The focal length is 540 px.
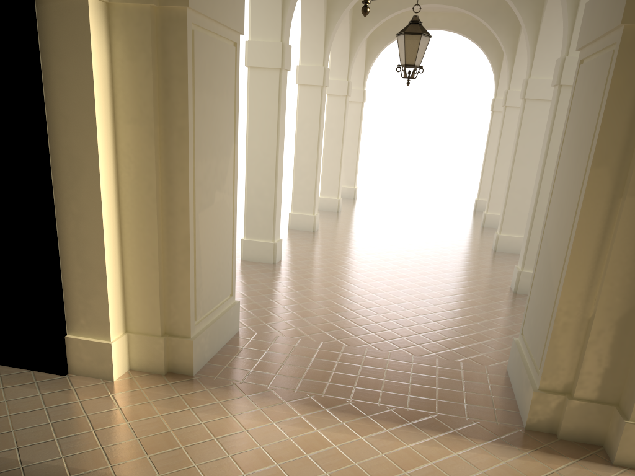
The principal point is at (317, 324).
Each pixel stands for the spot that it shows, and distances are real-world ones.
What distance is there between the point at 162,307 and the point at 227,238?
130 cm

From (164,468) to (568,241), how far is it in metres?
4.04

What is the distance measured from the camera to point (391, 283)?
1013 centimetres

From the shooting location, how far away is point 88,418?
5016 millimetres

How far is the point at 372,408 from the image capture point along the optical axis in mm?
5574

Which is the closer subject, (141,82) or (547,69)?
(141,82)

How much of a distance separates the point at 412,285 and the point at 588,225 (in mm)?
5437

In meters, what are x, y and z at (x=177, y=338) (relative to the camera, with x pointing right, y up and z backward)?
(-1.51, -0.15, -5.86)

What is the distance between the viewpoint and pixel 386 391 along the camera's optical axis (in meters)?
5.95

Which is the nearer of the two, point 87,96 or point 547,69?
point 87,96

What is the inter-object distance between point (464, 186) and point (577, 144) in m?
26.6

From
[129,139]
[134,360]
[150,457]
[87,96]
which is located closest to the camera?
[150,457]

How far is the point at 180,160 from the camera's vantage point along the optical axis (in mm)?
5254

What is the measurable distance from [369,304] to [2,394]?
17.6 feet

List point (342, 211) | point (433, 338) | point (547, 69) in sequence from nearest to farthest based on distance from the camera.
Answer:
point (433, 338) < point (547, 69) < point (342, 211)

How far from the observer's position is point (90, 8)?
15.1 feet

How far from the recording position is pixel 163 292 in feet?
18.9

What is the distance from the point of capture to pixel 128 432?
4831mm

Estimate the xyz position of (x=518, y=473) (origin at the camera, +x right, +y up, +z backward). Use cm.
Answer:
(173, -128, -466)

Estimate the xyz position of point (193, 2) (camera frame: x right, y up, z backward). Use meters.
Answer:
(-1.10, 2.86, -4.82)

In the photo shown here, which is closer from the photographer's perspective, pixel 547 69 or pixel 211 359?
pixel 211 359

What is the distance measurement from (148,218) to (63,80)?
138 centimetres

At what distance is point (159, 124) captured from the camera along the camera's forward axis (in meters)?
5.18
